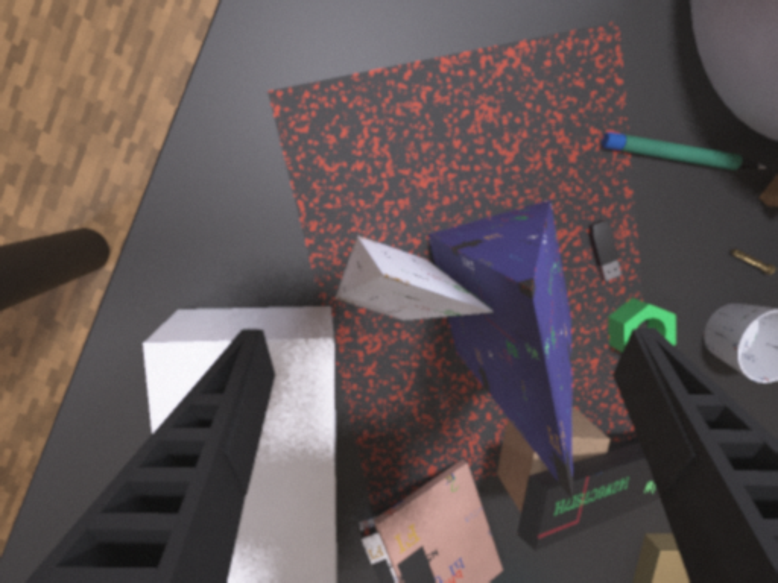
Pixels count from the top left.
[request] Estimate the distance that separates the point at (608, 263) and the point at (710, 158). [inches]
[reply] 4 inches
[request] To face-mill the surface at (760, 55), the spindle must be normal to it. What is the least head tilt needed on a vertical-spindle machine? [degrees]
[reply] 82 degrees
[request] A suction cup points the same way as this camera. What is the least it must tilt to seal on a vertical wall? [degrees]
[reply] 75 degrees
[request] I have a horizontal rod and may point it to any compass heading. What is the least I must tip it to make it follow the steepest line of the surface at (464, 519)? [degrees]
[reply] 21 degrees
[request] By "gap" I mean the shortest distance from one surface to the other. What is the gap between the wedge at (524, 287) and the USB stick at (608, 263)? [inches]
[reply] 1 inch
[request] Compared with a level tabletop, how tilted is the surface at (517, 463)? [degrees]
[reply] 90 degrees
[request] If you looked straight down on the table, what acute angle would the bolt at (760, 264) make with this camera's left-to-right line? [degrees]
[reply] 24 degrees
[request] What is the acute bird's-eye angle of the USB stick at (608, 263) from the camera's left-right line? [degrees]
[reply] 69 degrees
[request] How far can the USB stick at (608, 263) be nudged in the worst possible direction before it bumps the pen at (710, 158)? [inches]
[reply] 2 inches
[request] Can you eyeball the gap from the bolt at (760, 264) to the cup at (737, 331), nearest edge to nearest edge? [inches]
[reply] 1 inch
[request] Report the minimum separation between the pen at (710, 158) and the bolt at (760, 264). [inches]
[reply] 2 inches
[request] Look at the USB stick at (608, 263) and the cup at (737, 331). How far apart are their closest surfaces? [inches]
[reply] 3 inches
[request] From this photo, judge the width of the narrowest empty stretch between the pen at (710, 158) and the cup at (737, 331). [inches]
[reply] 4 inches
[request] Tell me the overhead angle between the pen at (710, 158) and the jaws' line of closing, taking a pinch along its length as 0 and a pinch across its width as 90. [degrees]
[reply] 9 degrees
